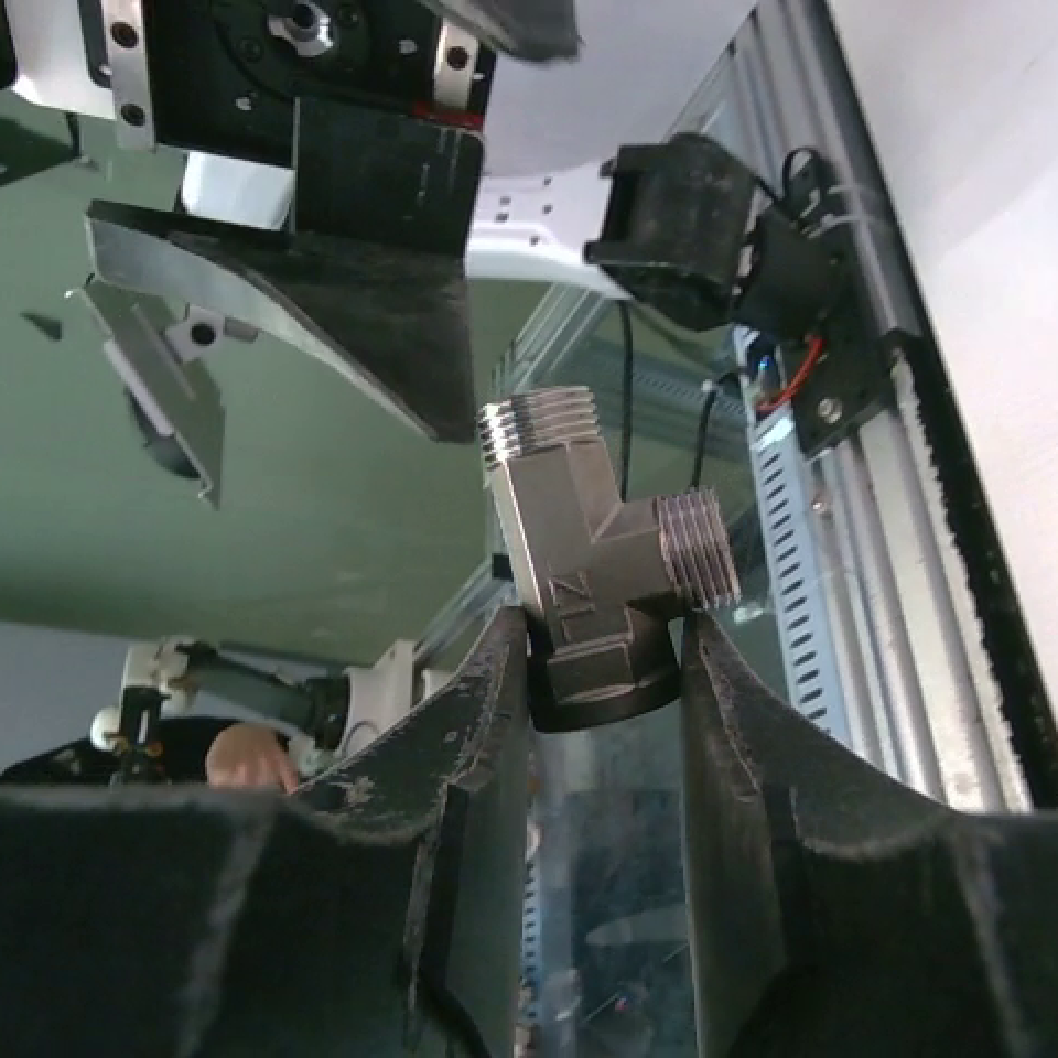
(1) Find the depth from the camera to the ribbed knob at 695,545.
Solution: It's about 13.5 cm away.
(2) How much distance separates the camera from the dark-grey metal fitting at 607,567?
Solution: The dark-grey metal fitting at 607,567 sits about 13.5 cm away.
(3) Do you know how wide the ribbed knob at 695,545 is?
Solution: Something like 1.0 cm.
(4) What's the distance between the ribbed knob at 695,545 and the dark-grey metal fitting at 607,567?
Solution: My estimate is 1.4 cm.
